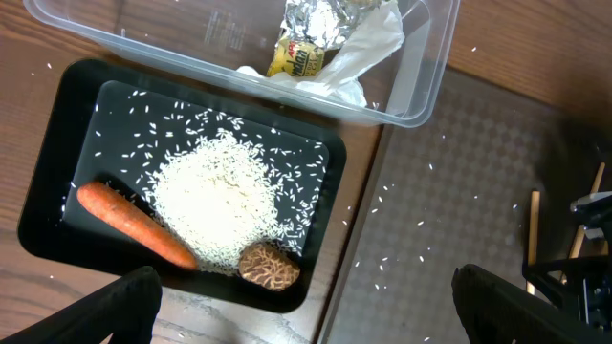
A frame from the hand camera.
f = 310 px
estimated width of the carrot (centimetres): 2.5
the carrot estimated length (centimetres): 13.5
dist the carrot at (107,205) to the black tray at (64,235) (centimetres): 6.9
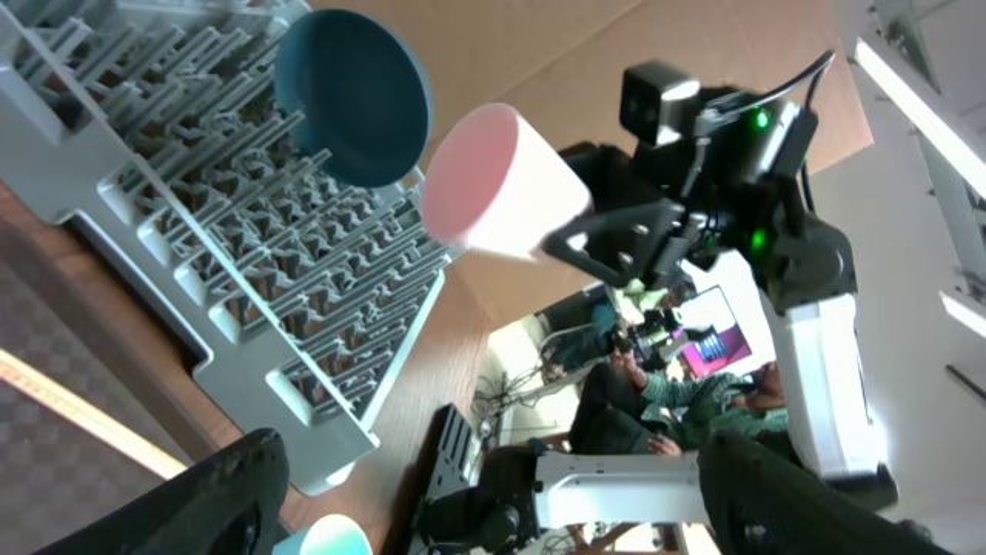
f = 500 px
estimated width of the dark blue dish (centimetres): 20.0
